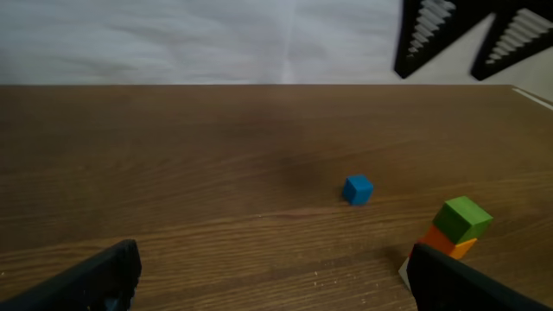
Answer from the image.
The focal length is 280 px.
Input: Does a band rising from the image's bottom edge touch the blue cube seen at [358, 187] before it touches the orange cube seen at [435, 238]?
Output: no
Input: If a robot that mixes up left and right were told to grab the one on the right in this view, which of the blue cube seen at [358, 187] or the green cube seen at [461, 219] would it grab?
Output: the blue cube
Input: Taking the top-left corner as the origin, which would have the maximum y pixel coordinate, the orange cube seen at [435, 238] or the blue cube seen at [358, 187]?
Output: the orange cube
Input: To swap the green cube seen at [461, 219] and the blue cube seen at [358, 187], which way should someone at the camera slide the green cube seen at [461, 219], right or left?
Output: left
